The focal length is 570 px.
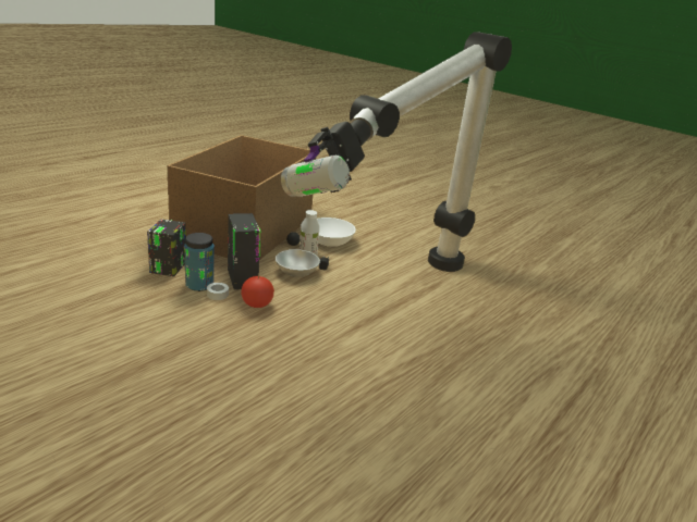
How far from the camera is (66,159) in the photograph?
2.076 metres

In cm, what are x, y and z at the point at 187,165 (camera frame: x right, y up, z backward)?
(-43.8, 26.0, -156.4)

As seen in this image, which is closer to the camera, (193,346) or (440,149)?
(193,346)

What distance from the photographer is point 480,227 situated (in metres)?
1.917

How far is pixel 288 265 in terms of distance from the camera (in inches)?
59.90

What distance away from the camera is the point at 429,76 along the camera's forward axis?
131.3 centimetres

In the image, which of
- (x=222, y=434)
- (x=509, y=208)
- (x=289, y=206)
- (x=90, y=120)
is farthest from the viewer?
(x=90, y=120)

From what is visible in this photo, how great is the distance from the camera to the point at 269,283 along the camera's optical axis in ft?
4.327

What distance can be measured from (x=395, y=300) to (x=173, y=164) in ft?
2.226

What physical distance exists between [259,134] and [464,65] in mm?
1480

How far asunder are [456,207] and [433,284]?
0.707ft

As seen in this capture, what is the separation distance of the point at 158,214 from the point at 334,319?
733 millimetres

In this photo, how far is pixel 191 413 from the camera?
1.008 meters

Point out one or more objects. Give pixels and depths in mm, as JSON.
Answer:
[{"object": "bowl", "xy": [334, 231], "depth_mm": 1731}, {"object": "jar", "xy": [198, 261], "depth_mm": 1329}, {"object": "box", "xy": [167, 247], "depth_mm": 1383}]

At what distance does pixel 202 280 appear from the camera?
4.440 ft

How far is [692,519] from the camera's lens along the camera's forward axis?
0.918m

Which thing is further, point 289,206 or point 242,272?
point 289,206

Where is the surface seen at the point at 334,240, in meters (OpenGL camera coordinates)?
(-0.038, 0.057, -1.618)
